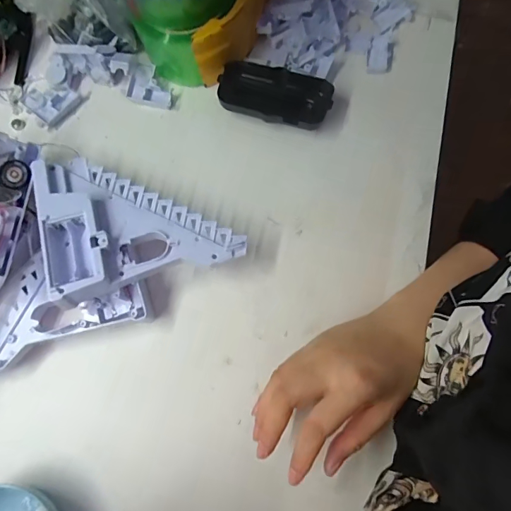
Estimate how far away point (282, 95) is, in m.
0.397
